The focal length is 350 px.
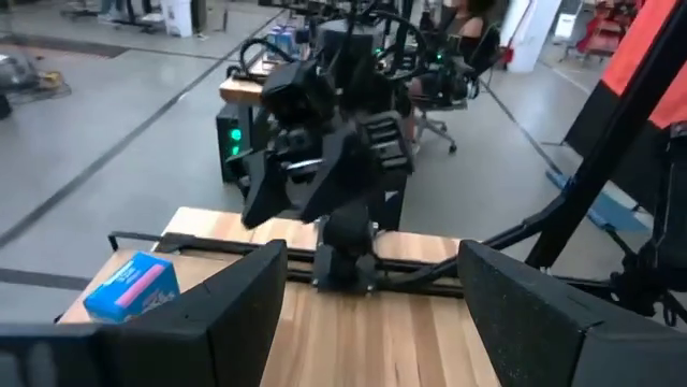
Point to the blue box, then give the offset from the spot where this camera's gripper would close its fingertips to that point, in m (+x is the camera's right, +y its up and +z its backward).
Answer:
(130, 284), offset (-0.212, -0.063, -0.215)

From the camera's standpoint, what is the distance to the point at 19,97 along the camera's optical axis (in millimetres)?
2847

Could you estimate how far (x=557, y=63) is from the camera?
505.4 cm

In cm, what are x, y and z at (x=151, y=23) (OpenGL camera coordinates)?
(-250.3, 223.6, -444.4)

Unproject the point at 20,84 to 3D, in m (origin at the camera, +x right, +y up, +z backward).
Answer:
(-2.693, 0.929, -2.858)

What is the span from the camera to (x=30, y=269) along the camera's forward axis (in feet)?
5.128

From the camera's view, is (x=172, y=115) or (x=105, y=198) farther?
(x=172, y=115)

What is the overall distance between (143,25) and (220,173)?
3.537 meters

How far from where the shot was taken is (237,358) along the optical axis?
0.229 ft

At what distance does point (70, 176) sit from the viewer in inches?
83.15

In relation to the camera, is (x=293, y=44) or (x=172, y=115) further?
(x=172, y=115)

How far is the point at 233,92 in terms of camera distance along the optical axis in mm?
1493

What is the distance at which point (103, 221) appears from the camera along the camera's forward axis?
184.5cm

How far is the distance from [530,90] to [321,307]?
484.5 cm

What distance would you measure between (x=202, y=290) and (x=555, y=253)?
2.325 feet

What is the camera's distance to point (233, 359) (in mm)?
67

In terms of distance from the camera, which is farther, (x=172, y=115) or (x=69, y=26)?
(x=69, y=26)

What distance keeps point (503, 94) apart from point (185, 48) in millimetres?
3995
